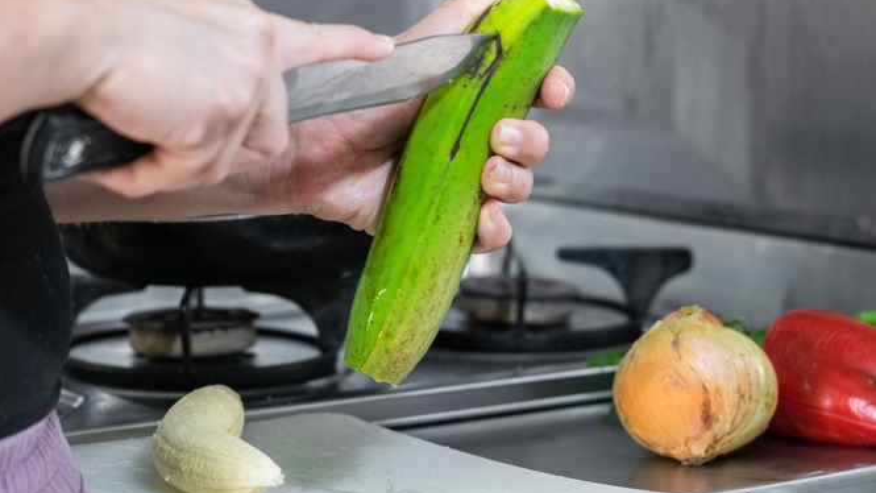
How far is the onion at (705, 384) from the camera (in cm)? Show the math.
Edge pixels: (628, 349), (764, 433)
Actual span: about 9.1 cm
Apparent span = sqrt((764 - 628)^2 + (433 - 349)^2) = 160 px
Focal length: about 2200 px
Depth = focal length * actual span / apparent span = 2200 * 9.1 / 160 = 125.1 cm
